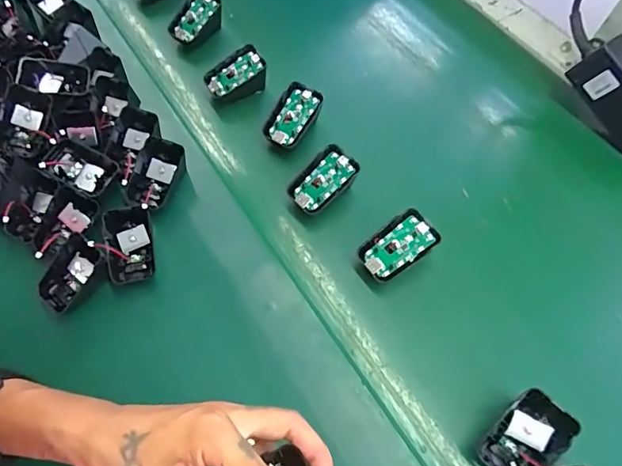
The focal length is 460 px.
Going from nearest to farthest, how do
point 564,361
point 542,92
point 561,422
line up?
point 561,422, point 564,361, point 542,92

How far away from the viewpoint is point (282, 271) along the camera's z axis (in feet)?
1.44

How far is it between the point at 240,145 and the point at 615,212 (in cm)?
40.4

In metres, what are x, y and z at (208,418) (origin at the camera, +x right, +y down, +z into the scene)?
(-0.057, 0.104, 0.246)

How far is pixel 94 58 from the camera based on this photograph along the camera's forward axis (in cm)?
49.6

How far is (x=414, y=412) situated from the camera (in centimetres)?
38.9

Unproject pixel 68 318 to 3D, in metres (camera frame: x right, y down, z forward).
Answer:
(-0.228, 0.080, 0.403)

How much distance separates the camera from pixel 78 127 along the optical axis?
1.463 ft

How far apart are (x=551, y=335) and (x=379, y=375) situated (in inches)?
8.54

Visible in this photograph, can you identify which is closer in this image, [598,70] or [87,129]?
[87,129]

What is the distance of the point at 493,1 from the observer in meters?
0.63

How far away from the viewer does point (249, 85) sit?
519 millimetres

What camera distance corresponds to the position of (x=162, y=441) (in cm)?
23.8

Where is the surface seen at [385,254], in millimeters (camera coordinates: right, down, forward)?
(67, 20, 432)

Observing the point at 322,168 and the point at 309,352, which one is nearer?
the point at 309,352

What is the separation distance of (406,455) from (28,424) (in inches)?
10.79

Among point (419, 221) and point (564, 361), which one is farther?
point (564, 361)

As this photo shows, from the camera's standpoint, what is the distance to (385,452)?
1.196 ft

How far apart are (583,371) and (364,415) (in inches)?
9.81

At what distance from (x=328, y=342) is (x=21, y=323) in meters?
0.28

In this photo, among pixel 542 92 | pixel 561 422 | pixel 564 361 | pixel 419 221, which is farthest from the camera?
pixel 542 92

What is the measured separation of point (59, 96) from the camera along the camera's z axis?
1.500 ft

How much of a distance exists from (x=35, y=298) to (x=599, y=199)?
585 millimetres
